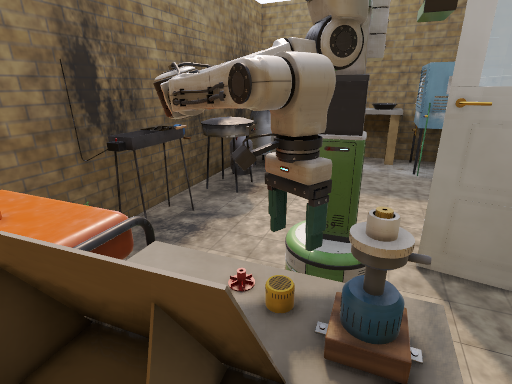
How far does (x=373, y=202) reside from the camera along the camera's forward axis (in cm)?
297.6

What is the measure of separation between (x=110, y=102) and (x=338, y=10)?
7.192ft

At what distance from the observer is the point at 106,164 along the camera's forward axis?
7.787 ft

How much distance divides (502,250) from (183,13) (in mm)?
3301

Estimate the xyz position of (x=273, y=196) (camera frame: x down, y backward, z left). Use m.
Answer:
(0.007, -0.477, -0.028)

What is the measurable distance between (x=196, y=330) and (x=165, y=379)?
48 millimetres

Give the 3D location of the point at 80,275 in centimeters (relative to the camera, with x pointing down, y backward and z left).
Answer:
(7.4, -26.4, 15.7)

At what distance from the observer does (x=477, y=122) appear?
1.528 meters

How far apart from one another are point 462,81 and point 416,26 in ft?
10.674

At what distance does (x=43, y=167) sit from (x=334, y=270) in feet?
6.291

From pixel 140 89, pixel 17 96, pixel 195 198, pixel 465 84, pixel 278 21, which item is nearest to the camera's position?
pixel 465 84

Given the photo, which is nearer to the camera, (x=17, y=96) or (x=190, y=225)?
(x=17, y=96)

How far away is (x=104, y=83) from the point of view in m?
2.269

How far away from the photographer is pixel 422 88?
3844mm

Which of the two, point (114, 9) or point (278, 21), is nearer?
point (114, 9)

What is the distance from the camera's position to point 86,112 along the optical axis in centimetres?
215.8

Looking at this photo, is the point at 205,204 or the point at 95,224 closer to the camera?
the point at 95,224

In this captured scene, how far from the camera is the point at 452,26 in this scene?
390.0 cm

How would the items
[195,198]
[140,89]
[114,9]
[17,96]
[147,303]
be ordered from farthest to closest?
[195,198], [140,89], [114,9], [17,96], [147,303]

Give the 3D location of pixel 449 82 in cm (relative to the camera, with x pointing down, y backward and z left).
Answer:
(-125.5, -339.5, -221.9)

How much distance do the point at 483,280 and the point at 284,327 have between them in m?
1.803

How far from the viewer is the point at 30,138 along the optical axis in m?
1.835

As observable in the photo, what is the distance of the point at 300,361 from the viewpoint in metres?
0.426
